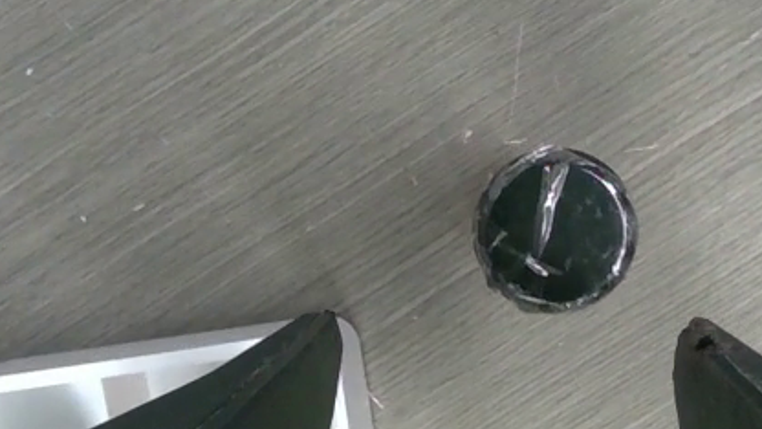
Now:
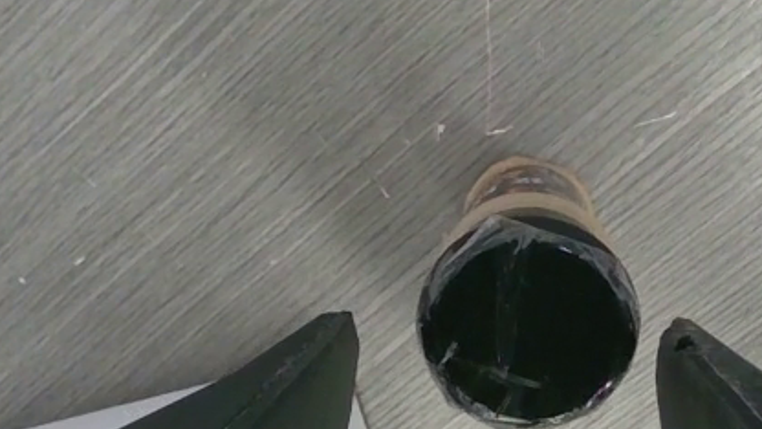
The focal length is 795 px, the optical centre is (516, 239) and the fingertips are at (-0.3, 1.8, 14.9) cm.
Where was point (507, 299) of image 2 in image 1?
[546, 203]
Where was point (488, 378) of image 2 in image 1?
[524, 264]
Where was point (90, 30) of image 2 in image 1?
[192, 17]
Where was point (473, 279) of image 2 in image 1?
[524, 185]
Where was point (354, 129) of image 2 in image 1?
[397, 125]
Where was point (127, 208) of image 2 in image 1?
[191, 166]
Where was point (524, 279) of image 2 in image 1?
[560, 192]
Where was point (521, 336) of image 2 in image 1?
[551, 233]
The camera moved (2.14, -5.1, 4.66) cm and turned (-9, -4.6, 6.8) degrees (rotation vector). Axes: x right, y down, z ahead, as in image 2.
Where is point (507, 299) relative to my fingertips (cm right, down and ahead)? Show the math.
In image 1: (546, 203)
Lens distortion: small
Corrected for the turn = (546, 203) rotated by (9, 4.6, -6.8) degrees = (599, 68)
Disparity in y = 68 − 299 = -231 px
Pixels from centre = 68 − 239 = -171 px
Depth = (focal length × move down − pixels from centre × move ahead) / disparity = (795 × (-5.1) − (-171) × 4.66) / (-231) = (-4054.5 − (-796.86)) / (-231) = -3257.64 / (-231) = 14.1 cm
Right of the camera = (x − centre x) × depth / focal length = (507 − 516) × 14.1 / 795 = -0.2 cm
Down from the camera = (y − centre y) × depth / focal length = (299 − 239) × 14.1 / 795 = 1.1 cm
From the fingertips = (right, down, depth) − fingertips = (-0.2, 1.1, 14.1) − (-0.3, 1.8, 14.9) = (0.1, -0.7, -0.8) cm
Between the fingers? maybe
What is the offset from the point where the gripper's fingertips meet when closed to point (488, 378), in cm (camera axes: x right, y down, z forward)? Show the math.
In image 1: (524, 264)
Lens distortion: small
Corrected for the turn = (524, 264) rotated by (9, 4.6, -6.8) degrees = (584, 134)
Disparity in y = 134 − 378 = -244 px
Pixels from centre = 134 − 239 = -105 px
Depth = (focal length × move down − pixels from centre × move ahead) / disparity = (795 × (-5.1) − (-105) × 4.66) / (-244) = (-4054.5 − (-489.3)) / (-244) = -3565.2 / (-244) = 14.6 cm
Right of the camera = (x − centre x) × depth / focal length = (488 − 516) × 14.6 / 795 = -0.5 cm
Down from the camera = (y − centre y) × depth / focal length = (378 − 239) × 14.6 / 795 = 2.6 cm
From the fingertips = (right, down, depth) − fingertips = (-0.5, 2.6, 14.6) − (-0.3, 1.8, 14.9) = (-0.2, 0.8, -0.3) cm
Between the fingers? yes
